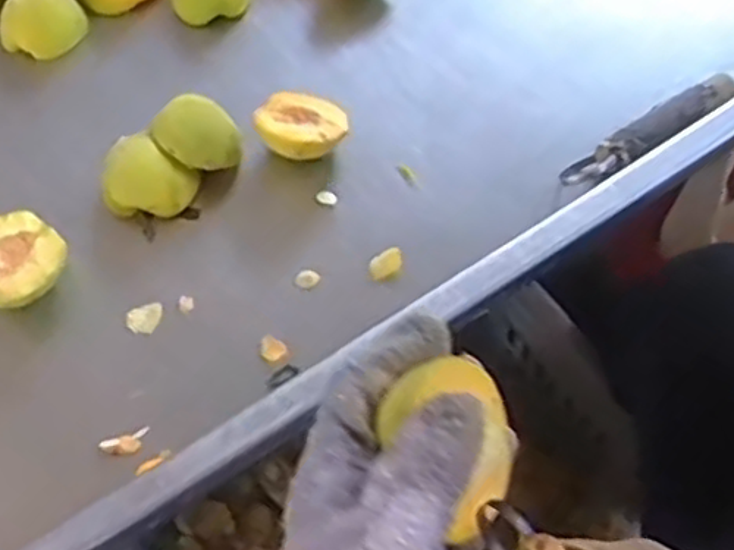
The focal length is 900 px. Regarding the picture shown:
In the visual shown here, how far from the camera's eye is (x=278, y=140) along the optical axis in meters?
0.573

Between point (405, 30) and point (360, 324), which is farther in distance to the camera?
point (405, 30)

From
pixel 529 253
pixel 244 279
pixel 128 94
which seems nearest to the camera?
pixel 529 253

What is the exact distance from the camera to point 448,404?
32.7 centimetres

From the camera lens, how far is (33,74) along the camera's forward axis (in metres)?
0.641

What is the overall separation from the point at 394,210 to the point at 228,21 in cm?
21.0

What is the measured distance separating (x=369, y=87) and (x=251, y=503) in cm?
34.7

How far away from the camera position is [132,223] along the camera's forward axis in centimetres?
57.7

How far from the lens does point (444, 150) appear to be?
597 millimetres

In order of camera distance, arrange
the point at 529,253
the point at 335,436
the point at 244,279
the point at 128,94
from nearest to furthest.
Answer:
the point at 335,436 < the point at 529,253 < the point at 244,279 < the point at 128,94

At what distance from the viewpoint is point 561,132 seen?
1.955ft

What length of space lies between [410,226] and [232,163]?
121 mm

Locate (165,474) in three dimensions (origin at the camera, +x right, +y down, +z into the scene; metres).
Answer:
(-0.098, 0.097, 0.444)

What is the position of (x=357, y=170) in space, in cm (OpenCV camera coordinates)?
(-0.6, -6.8, 59.3)

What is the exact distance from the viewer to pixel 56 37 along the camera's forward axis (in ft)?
2.122

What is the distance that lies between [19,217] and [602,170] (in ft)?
1.181

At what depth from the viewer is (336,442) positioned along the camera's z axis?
0.337 meters

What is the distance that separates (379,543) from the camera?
11.84 inches

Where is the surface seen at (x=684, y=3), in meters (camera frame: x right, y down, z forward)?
(0.242, -0.207, 0.676)

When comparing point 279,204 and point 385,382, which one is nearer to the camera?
point 385,382

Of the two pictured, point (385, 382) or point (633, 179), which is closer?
point (385, 382)

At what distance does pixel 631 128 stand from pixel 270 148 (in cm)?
23.1

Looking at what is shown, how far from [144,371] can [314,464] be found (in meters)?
0.224
